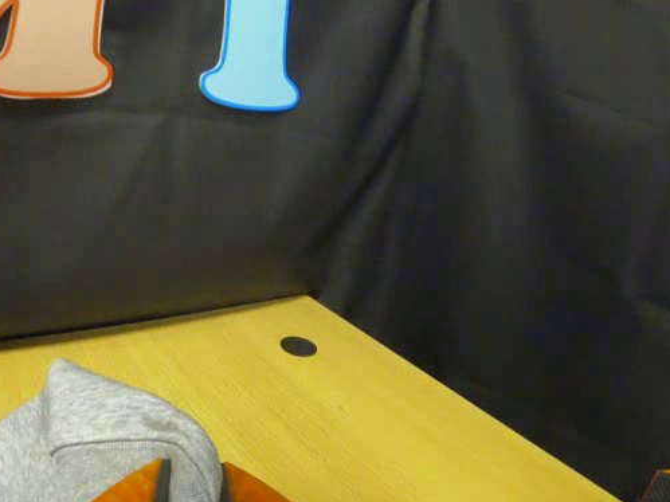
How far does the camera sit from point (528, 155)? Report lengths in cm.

Roughly 67.0 cm.

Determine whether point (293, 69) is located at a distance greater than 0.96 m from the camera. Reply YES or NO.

NO.

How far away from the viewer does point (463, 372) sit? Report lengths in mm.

Roughly 749 mm.

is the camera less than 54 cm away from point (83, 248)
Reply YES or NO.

YES.

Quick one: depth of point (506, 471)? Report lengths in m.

Roughly 0.379 m.

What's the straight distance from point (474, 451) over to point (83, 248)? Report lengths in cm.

Roughly 50.3 cm.

